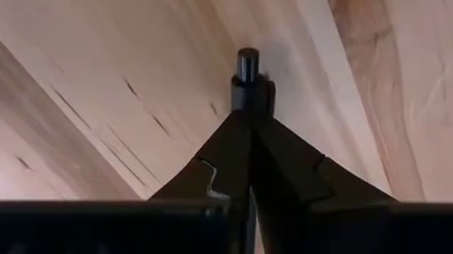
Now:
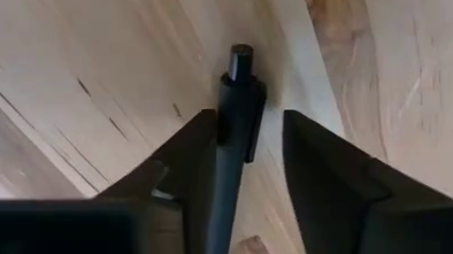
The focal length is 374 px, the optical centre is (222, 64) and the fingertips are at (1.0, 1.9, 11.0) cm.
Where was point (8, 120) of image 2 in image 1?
[67, 118]
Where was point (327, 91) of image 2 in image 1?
[352, 89]
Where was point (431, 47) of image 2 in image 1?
[452, 47]
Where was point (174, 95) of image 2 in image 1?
[210, 95]
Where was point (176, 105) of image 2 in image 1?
[212, 103]
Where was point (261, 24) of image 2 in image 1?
[289, 28]
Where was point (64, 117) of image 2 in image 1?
[114, 116]
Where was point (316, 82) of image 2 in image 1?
[342, 81]
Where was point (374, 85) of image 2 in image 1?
[398, 84]
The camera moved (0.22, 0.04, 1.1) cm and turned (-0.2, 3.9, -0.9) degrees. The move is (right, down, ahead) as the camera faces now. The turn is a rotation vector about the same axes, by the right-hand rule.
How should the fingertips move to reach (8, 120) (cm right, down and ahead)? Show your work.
In image 1: (67, 118)
Lens distortion: small
With the camera's turn undone = (67, 118) rotated by (0.2, -3.9, 0.9) degrees = (35, 116)
Parallax in x = 35 - 8 = 27 px
Pixels from centre = 35 - 222 = -187 px
Depth = (focal length · move right - pixels from centre · move ahead) / parallax = (374 · 0.22 - (-187) · 1.1) / 27 = (82.28 - (-205.7)) / 27 = 287.98 / 27 = 10.7 cm
Right of the camera = (x - centre x) · depth / focal length = (8 - 222) · 10.7 / 374 = -6.1 cm
Down from the camera = (y - centre y) · depth / focal length = (120 - 64) · 10.7 / 374 = 1.6 cm
From the fingertips = (right, down, depth) - fingertips = (-6.1, 1.6, 10.7) - (1.0, 1.9, 11.0) = (-7.1, -0.3, -0.3) cm
Between the fingers? no
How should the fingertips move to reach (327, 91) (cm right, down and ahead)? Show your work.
In image 1: (352, 89)
Lens distortion: small
With the camera's turn undone = (352, 89) rotated by (0.2, -3.9, 0.9) degrees = (324, 89)
Parallax in x = 324 - 327 = -3 px, too small to triangulate
Depth ≈ 11.5 cm
Right of the camera = (x - centre x) · depth / focal length = (327 - 222) · 11.5 / 374 = 3.2 cm
Down from the camera = (y - centre y) · depth / focal length = (91 - 64) · 11.5 / 374 = 0.8 cm
From the fingertips = (right, down, depth) - fingertips = (3.2, 0.8, 11.5) - (1.0, 1.9, 11.0) = (2.2, -1.1, 0.5) cm
Between the fingers? maybe
